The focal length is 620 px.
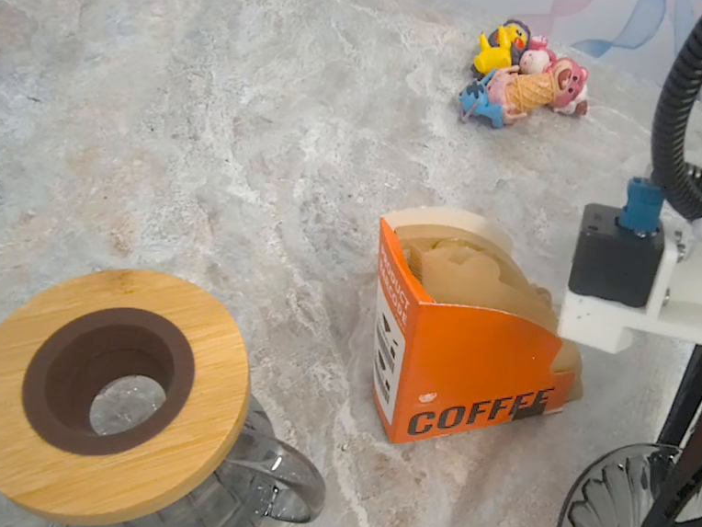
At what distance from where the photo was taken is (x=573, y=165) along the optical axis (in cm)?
49.3

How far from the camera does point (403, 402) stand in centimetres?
31.9

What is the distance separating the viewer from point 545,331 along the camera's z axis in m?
0.295

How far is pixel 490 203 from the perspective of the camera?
0.465 meters

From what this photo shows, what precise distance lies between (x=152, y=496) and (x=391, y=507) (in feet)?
0.481

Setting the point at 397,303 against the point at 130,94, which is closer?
the point at 397,303

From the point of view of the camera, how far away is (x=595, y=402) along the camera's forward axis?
0.369m

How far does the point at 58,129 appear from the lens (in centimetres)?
48.8

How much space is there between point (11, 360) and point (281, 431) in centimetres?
14.4

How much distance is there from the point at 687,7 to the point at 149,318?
55.1 centimetres

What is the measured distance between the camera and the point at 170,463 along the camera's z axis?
233 mm

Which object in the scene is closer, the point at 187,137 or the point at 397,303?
the point at 397,303

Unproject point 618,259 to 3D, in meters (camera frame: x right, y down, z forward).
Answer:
(0.100, -0.001, 0.220)

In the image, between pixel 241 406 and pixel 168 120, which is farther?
pixel 168 120

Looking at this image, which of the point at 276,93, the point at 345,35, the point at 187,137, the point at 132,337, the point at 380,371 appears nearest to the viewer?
the point at 132,337

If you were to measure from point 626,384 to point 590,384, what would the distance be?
2.5cm

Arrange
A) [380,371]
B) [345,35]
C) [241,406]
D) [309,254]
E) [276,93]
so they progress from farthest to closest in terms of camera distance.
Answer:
[345,35], [276,93], [309,254], [380,371], [241,406]

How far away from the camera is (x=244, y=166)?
0.477 m

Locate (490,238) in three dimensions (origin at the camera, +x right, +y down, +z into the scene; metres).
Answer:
(0.078, -0.012, 0.336)

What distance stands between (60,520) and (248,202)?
26.3 centimetres

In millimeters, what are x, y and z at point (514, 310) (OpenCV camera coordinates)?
(78, 21, 283)

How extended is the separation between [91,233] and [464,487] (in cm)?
28.3

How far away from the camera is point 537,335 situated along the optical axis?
0.295m
